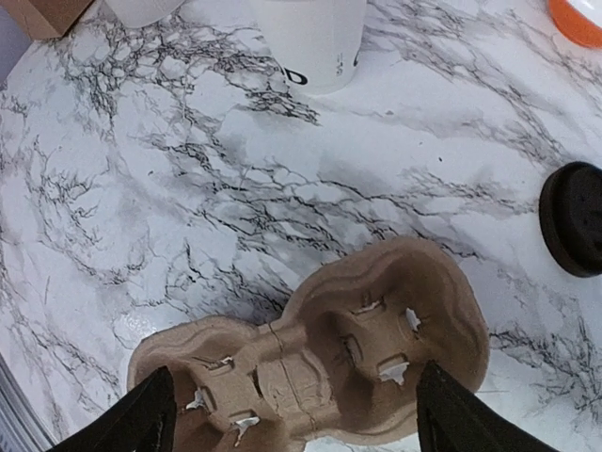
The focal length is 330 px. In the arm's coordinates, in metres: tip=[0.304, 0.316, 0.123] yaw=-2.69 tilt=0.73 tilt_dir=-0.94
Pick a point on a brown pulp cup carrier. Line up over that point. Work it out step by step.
Brown pulp cup carrier: at (333, 369)
Going straight down, the gripper lands at: (317, 356)
Error right in the picture ≈ 0.008 m
Error up in the picture ≈ -0.009 m
Picture right, in the arm's axes = (cos(yaw), sin(yaw)) = (cos(-2.69), sin(-2.69)) = (-0.900, -0.436)
Picture up, in the arm's axes = (-sin(yaw), cos(yaw)) = (0.436, -0.900)
Move = error right * picture right + error up * picture up = 0.008 * (-0.900, -0.436) + (-0.009) * (0.436, -0.900) = (-0.011, 0.005) m
Goal = tip + move = (0.304, 0.316) + (-0.011, 0.005) = (0.293, 0.321) m
Distance to move = sqrt((-0.011)^2 + 0.005^2) = 0.012 m
Lined up before moving (within 0.02 m)? 0.012 < 0.02, so yes
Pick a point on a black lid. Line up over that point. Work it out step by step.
Black lid: at (571, 193)
Going straight down, the gripper lands at: (317, 356)
Error right in the picture ≈ 0.185 m
Error up in the picture ≈ 0.088 m
Picture right, in the arm's axes = (cos(yaw), sin(yaw)) = (cos(-2.69), sin(-2.69)) = (-0.900, -0.436)
Picture up, in the arm's axes = (-sin(yaw), cos(yaw)) = (0.436, -0.900)
Move = error right * picture right + error up * picture up = 0.185 * (-0.900, -0.436) + 0.088 * (0.436, -0.900) = (-0.128, -0.160) m
Goal = tip + move = (0.304, 0.316) + (-0.128, -0.160) = (0.176, 0.156) m
Distance to move = sqrt((-0.128)^2 + (-0.160)^2) = 0.205 m
Lined up before moving (within 0.02 m)? 0.205 >= 0.02, so no
